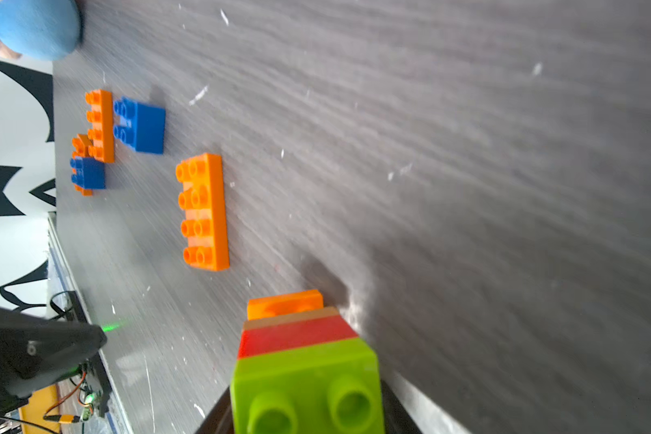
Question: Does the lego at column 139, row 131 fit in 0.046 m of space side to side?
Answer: Yes

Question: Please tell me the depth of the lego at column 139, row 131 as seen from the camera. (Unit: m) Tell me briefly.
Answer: Approximately 0.193 m.

